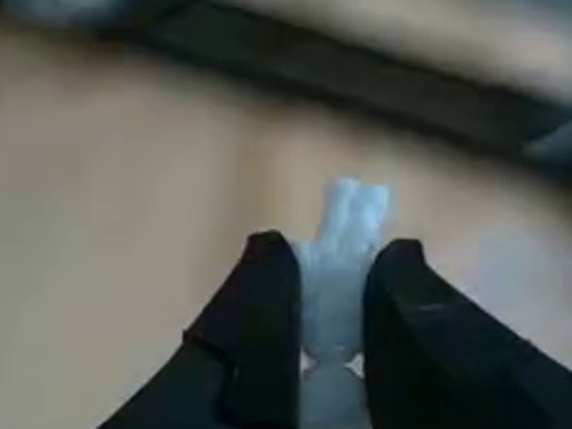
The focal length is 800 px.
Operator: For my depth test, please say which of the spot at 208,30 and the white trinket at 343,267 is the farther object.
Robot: That would be the spot at 208,30.
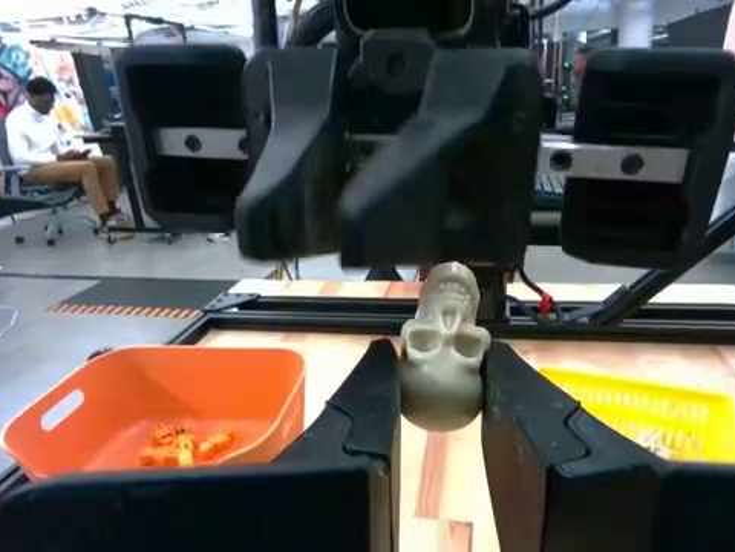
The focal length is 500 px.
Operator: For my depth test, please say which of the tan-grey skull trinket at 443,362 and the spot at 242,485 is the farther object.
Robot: That would be the tan-grey skull trinket at 443,362.
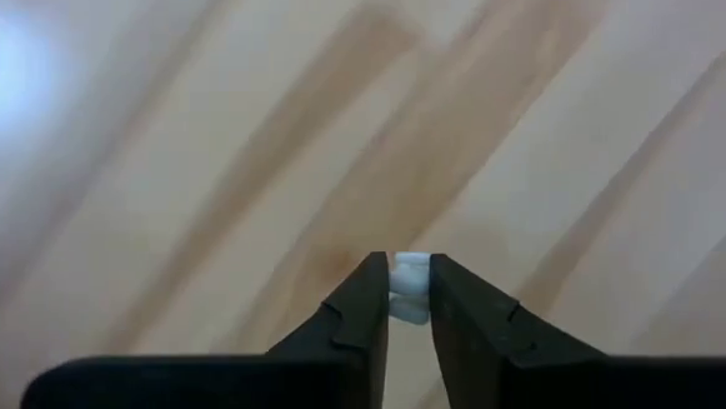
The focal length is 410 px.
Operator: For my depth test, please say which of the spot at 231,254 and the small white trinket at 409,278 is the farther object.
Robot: That would be the spot at 231,254.
